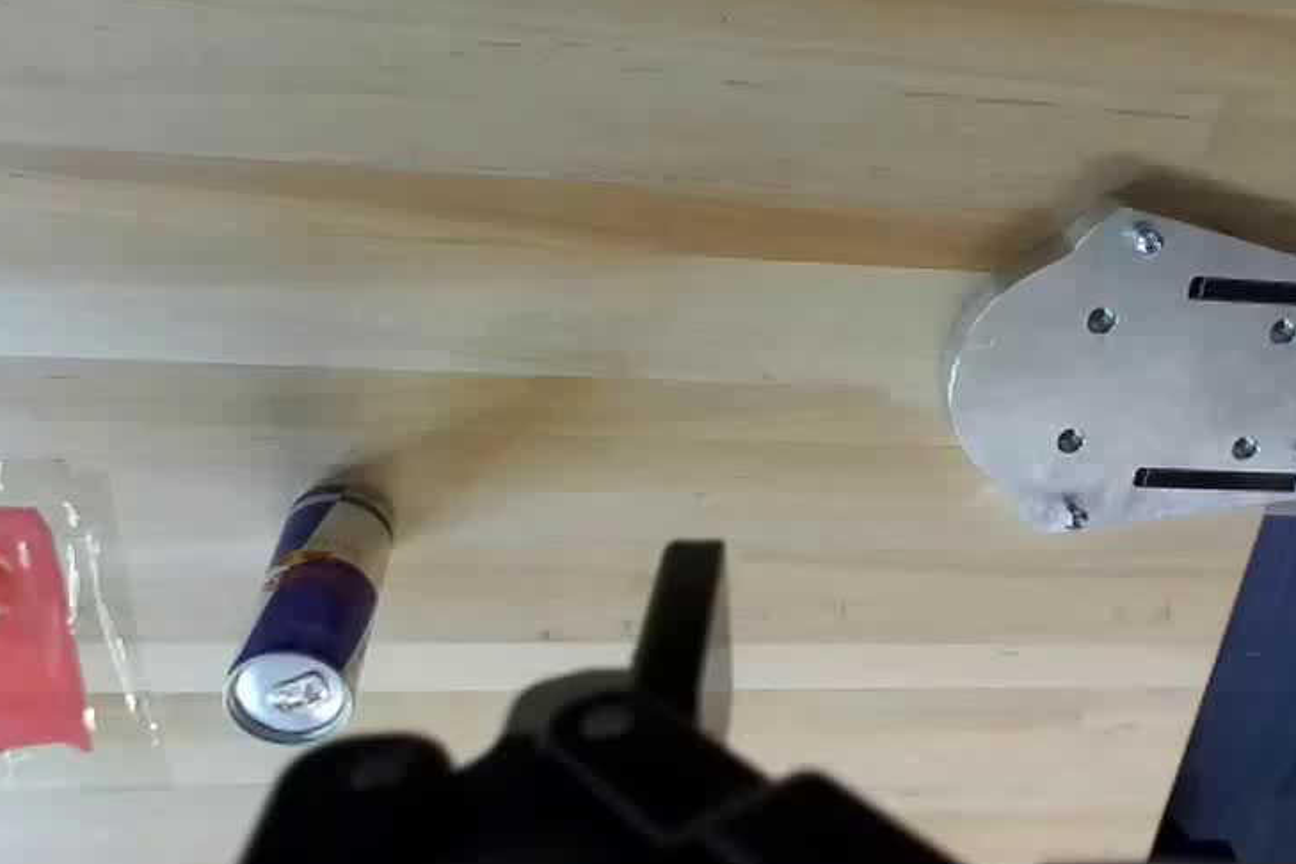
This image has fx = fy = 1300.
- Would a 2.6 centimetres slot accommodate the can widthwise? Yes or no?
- No.
